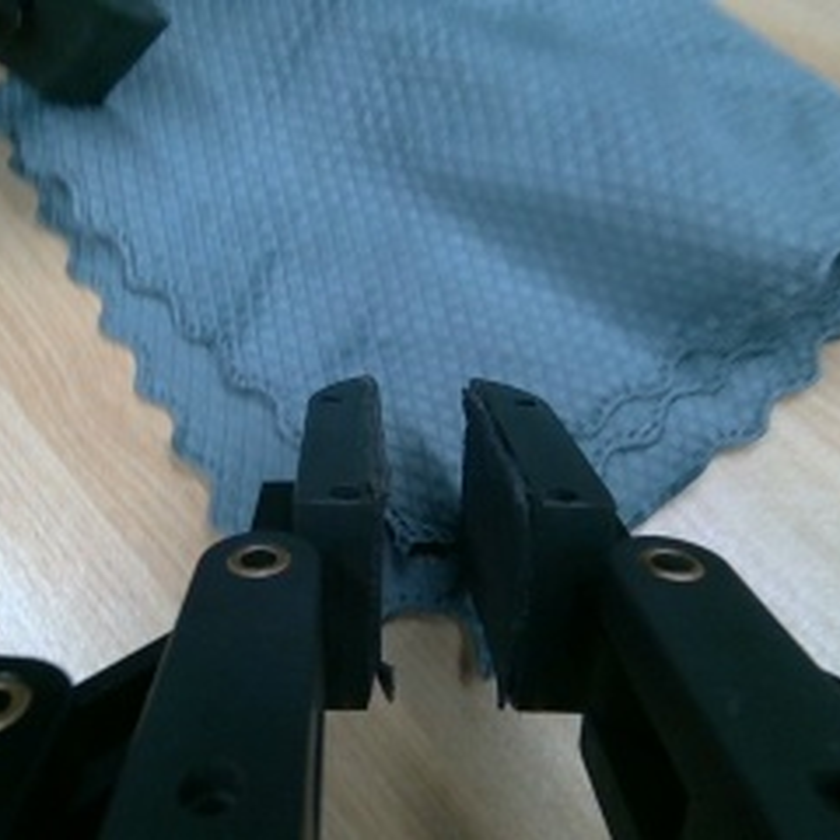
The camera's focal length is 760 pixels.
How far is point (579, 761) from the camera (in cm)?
10.0
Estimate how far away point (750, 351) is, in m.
0.12
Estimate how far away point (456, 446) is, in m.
0.10
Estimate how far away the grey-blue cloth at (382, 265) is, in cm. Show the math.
Real span ~ 12.1 cm
Edge pixels: (156, 399), (759, 43)
Apparent span = sqrt((759 - 156)**2 + (399 - 43)**2) = 700 px
Distance = focal length * real span / apparent span = 760 * 12.1 / 700 = 13.1 cm
